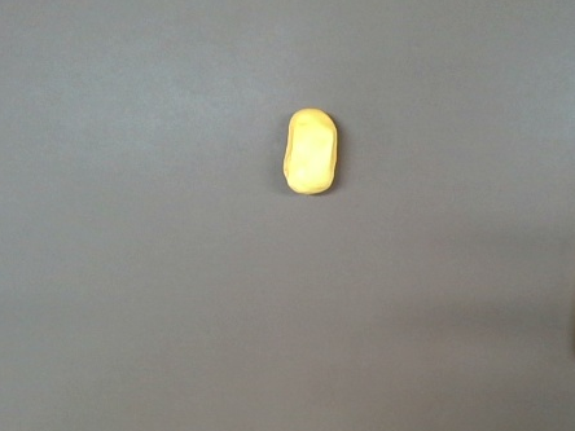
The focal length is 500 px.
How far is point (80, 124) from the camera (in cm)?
59.4
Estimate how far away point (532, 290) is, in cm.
62.3
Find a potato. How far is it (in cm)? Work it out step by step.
Position in the image: (311, 153)
Opposite edges: (305, 194), (318, 109)
Size in pixels = sqrt((318 - 305)^2 + (194 - 109)^2) = 86 px
Actual size ≈ 9.5 cm
Depth = focal length * actual size / size in pixels = 500 * 9.5 / 86 = 55.2 cm
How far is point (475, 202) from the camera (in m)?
0.601
